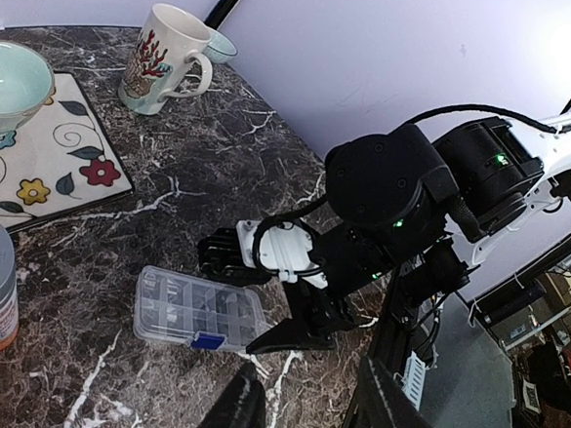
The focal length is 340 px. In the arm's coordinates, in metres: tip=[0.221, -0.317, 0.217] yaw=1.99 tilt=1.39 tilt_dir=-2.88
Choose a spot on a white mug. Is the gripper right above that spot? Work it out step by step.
White mug: at (174, 37)
Spot straight below the gripper: below the image
Error right in the image ≈ -0.146 m
Error up in the image ≈ 0.352 m
Image right, in the arm's axes = (cos(yaw), sin(yaw)) = (cos(1.99), sin(1.99)) = (-0.407, 0.913)
Image up, in the arm's axes = (-sin(yaw), cos(yaw)) = (-0.913, -0.407)
Move = error right * image right + error up * image up = -0.146 * (-0.407, 0.913) + 0.352 * (-0.913, -0.407) = (-0.262, -0.277) m
New position = tip + move = (0.221, -0.317) + (-0.262, -0.277) = (-0.041, -0.594) m
Length of the move = sqrt((-0.262)^2 + (-0.277)^2) = 0.381 m
Lined up (within 0.02 m)? 0.381 >= 0.02, so no
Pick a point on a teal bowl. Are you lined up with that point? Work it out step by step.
Teal bowl: at (26, 76)
Spot straight below the gripper: below the image
Error right in the image ≈ -0.257 m
Error up in the image ≈ 0.234 m
Image right, in the arm's axes = (cos(yaw), sin(yaw)) = (cos(1.99), sin(1.99)) = (-0.407, 0.913)
Image up, in the arm's axes = (-sin(yaw), cos(yaw)) = (-0.913, -0.407)
Move = error right * image right + error up * image up = -0.257 * (-0.407, 0.913) + 0.234 * (-0.913, -0.407) = (-0.109, -0.330) m
New position = tip + move = (0.221, -0.317) + (-0.109, -0.330) = (0.112, -0.647) m
Length of the move = sqrt((-0.109)^2 + (-0.330)^2) = 0.348 m
Lined up (within 0.02 m)? 0.348 >= 0.02, so no
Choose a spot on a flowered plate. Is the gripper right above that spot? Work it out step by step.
Flowered plate: at (61, 169)
Spot straight below the gripper: below the image
Error right in the image ≈ -0.164 m
Error up in the image ≈ 0.198 m
Image right, in the arm's axes = (cos(yaw), sin(yaw)) = (cos(1.99), sin(1.99)) = (-0.407, 0.913)
Image up, in the arm's axes = (-sin(yaw), cos(yaw)) = (-0.913, -0.407)
Move = error right * image right + error up * image up = -0.164 * (-0.407, 0.913) + 0.198 * (-0.913, -0.407) = (-0.114, -0.230) m
New position = tip + move = (0.221, -0.317) + (-0.114, -0.230) = (0.107, -0.547) m
Length of the move = sqrt((-0.114)^2 + (-0.230)^2) = 0.257 m
Lined up (within 0.02 m)? 0.257 >= 0.02, so no
